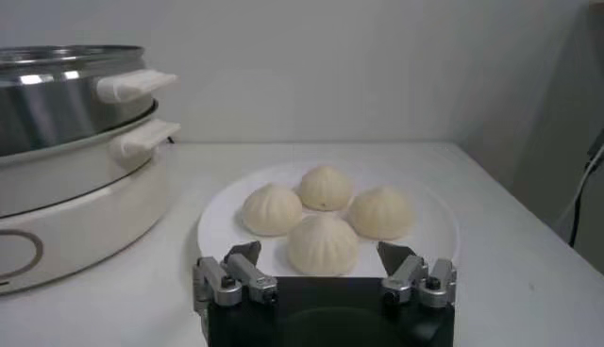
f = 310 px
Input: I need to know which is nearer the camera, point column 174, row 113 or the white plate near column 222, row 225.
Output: Pretty sure it's the white plate near column 222, row 225.
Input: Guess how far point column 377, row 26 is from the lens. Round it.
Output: Looks like 0.59 metres.
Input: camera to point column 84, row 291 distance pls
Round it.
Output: 0.32 metres, roughly.
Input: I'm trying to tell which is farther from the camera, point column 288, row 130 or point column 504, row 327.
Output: Point column 288, row 130 is more distant.
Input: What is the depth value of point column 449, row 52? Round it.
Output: 0.61 metres from the camera.
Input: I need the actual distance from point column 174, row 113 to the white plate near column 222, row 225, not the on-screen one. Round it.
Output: Just about 0.38 metres.
